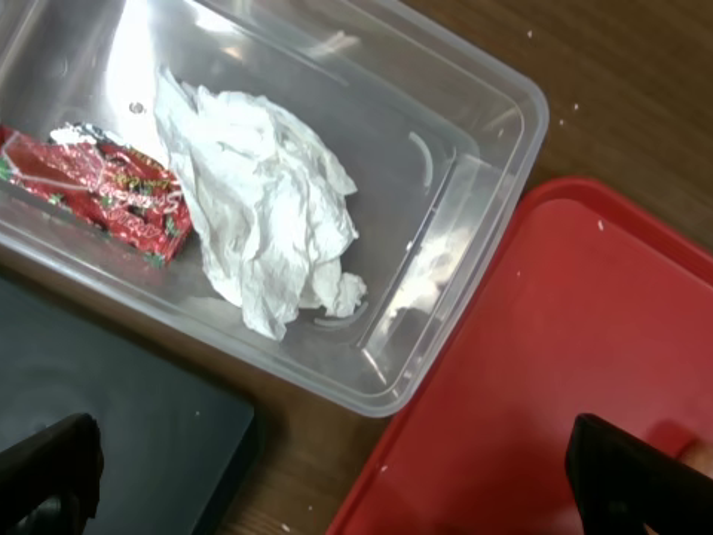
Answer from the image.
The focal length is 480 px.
Q: Distance of pixel column 580, row 476 from the lens? Measure in centimetres. Just the number.
A: 9.3
Q: So how far away from us is pixel column 489, row 293 in this picture? Measure in centimetres. Just the number.
A: 34.9
Q: Let me know the depth of pixel column 122, row 235. Measure in centimetres. Just the number.
A: 29.9
Q: Find the distance between pixel column 122, row 235 and pixel column 580, row 476. Measure in centimetres. Just the number.
A: 28.7
Q: depth from camera for pixel column 254, row 456
Measure in centimetres. Just the number.
A: 33.2
